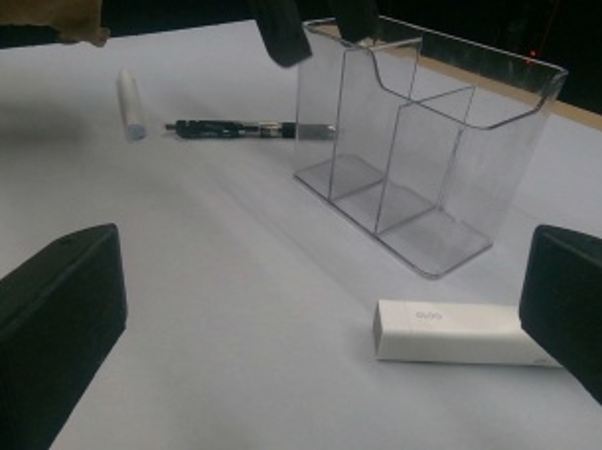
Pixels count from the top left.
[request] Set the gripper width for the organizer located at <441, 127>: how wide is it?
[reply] 129 mm
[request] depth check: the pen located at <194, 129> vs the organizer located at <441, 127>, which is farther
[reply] The pen
